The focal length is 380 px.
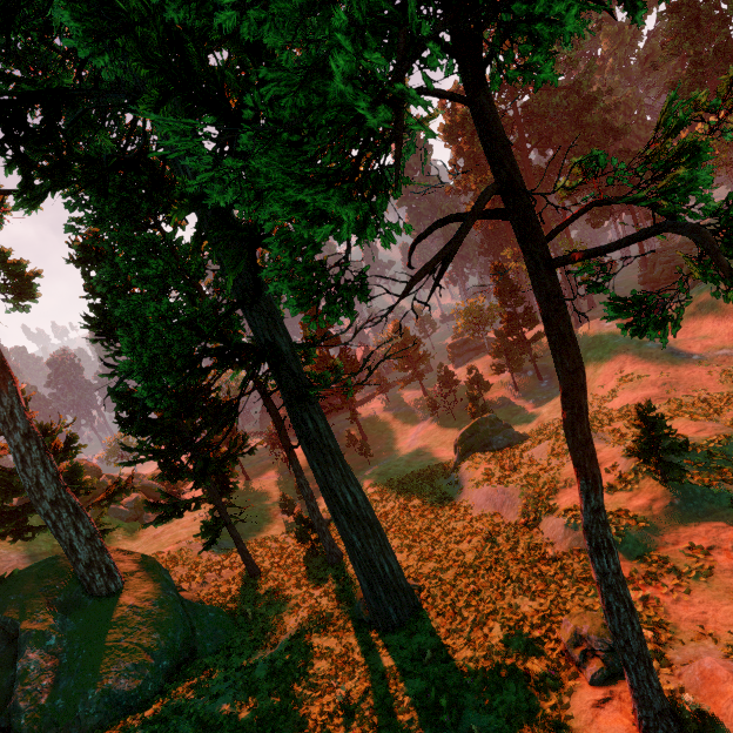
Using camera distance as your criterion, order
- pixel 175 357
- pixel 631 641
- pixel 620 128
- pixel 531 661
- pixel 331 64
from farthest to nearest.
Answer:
pixel 620 128 → pixel 175 357 → pixel 531 661 → pixel 631 641 → pixel 331 64

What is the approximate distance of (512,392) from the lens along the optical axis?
4927 centimetres

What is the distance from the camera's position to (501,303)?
47.5m

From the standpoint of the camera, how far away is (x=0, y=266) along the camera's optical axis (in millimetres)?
23408

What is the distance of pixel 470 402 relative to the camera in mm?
38149

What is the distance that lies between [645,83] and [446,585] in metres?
107

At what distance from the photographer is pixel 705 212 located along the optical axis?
4974mm

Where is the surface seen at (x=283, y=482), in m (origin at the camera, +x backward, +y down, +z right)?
(-49.72, 15.37, -10.99)

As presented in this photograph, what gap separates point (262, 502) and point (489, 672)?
122 feet

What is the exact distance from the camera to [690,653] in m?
9.53

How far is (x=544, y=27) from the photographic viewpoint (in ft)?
10.1

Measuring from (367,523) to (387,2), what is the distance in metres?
15.2

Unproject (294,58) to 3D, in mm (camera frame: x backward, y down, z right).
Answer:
(-5510, -4508, -1058)

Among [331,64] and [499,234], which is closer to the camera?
[331,64]

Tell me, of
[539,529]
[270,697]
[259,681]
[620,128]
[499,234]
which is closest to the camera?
[270,697]

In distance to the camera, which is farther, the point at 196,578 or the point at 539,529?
the point at 196,578

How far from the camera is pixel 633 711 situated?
822 centimetres

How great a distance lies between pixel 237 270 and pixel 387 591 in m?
13.6

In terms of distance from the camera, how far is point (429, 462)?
40131 millimetres

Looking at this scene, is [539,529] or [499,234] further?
[499,234]

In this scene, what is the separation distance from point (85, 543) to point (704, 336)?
4669 centimetres

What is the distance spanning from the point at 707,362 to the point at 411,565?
28.2m

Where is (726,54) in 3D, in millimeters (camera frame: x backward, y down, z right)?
(-36839, -30261, 34952)
